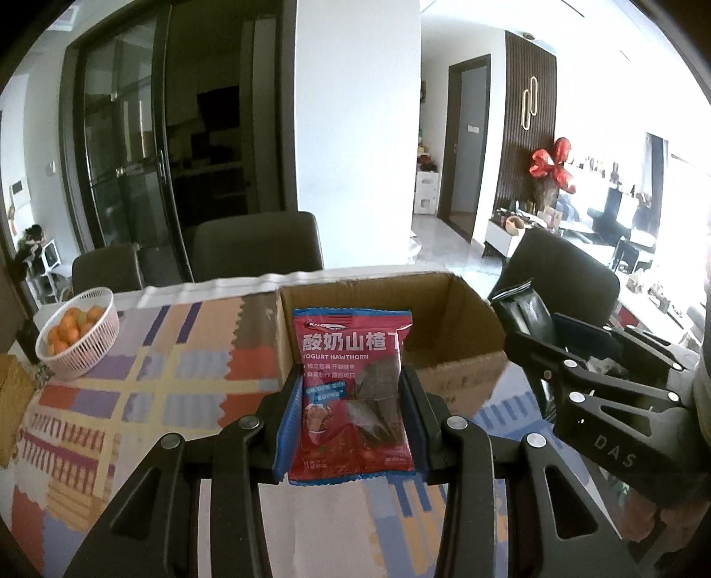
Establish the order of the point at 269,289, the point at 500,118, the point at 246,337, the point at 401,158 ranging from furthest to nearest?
1. the point at 500,118
2. the point at 401,158
3. the point at 269,289
4. the point at 246,337

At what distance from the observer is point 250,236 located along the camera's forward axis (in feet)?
2.295

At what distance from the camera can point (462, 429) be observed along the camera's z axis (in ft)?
0.226

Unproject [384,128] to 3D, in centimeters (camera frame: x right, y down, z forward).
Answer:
(15.1, -82.1, 109.9)

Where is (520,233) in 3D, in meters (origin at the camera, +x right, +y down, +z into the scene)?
(1.386, -0.570, 1.891)

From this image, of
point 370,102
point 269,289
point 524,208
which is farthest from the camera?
point 524,208

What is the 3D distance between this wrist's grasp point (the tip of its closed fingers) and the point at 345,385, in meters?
0.025

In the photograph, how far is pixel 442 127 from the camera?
278.8 cm

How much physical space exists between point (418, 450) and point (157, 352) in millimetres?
510

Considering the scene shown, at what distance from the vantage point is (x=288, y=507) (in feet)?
0.758

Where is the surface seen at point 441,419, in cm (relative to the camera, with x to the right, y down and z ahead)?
(2.8, 3.7, 7.7)

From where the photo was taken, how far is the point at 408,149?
3.850 feet

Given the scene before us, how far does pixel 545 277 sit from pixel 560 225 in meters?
2.256

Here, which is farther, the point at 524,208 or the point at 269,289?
the point at 524,208

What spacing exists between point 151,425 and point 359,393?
1.232ft

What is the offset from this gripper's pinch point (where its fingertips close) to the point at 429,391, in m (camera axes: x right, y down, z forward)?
(0.071, 0.046, 0.102)

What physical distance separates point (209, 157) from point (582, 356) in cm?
188.1

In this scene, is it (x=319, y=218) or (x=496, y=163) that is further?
(x=496, y=163)

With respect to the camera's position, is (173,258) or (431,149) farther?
(431,149)

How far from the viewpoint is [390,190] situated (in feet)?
4.227

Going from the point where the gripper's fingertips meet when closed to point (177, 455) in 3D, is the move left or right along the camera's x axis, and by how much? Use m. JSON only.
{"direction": "left", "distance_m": 0.048}

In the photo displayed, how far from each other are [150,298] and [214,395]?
15.51 inches

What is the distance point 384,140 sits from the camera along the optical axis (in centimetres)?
113.6

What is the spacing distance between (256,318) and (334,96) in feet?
3.524

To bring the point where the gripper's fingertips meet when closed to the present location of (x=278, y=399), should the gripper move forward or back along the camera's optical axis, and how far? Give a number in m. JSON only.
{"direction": "back", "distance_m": 0.042}

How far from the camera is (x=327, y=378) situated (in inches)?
4.21

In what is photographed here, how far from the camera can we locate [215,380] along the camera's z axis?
371mm
